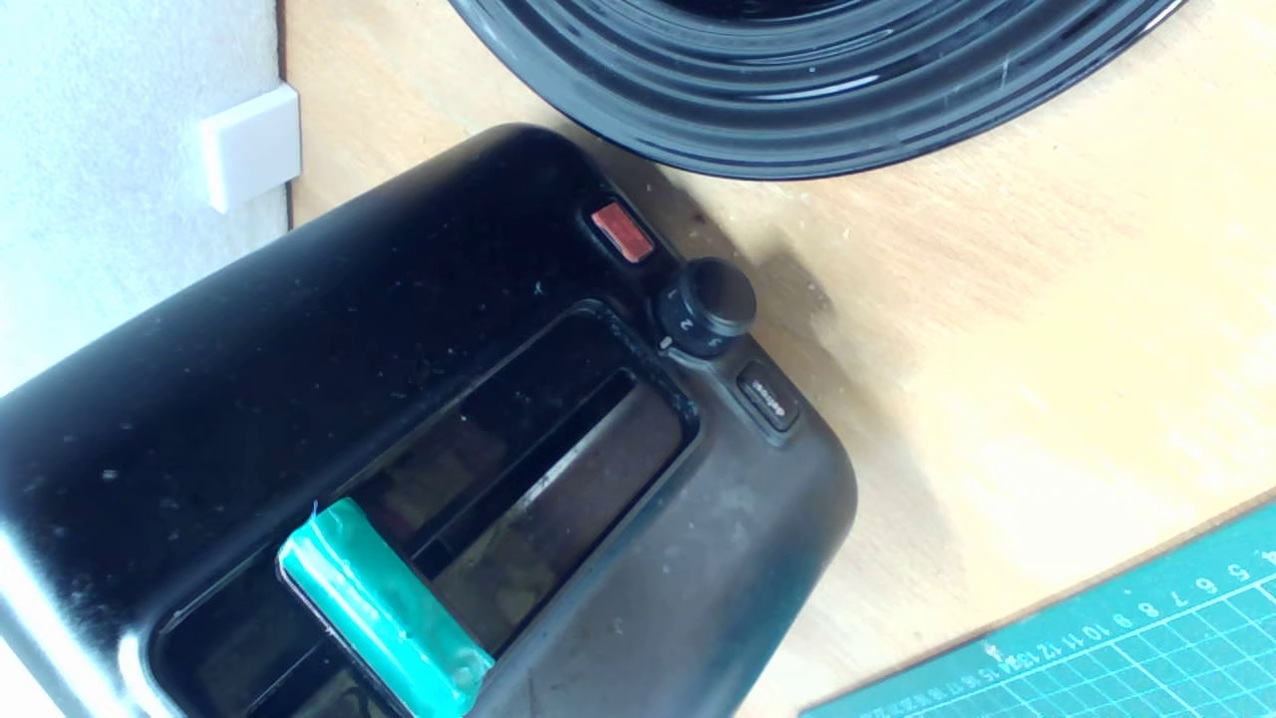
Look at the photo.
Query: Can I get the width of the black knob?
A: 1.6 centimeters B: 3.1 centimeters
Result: B: 3.1 centimeters
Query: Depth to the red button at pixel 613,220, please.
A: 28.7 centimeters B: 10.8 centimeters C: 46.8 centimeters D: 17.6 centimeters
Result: A: 28.7 centimeters
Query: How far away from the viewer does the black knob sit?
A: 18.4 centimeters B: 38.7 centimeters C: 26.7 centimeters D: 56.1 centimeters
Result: C: 26.7 centimeters
